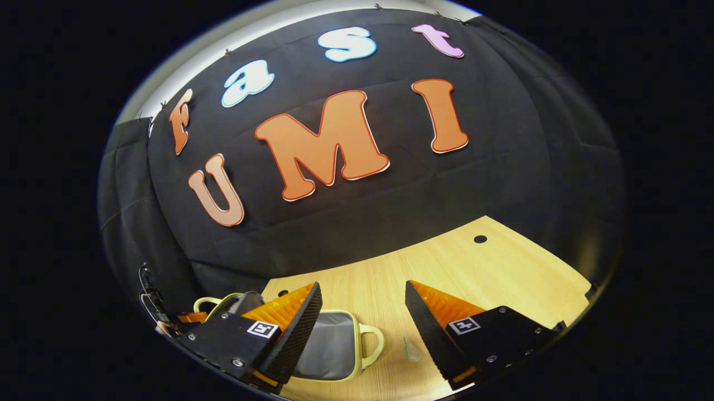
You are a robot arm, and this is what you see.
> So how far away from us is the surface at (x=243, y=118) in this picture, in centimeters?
Somewhere near 41.7 cm.
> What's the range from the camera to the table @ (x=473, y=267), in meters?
The camera is 0.447 m from the table @ (x=473, y=267).
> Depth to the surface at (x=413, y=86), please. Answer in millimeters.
I'd say 410 mm.
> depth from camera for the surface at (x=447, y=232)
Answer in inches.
Somewhere near 26.7 in.
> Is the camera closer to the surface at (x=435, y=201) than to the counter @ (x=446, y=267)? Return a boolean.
false
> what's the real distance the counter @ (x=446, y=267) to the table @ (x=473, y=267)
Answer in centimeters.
Close to 9.4 cm.
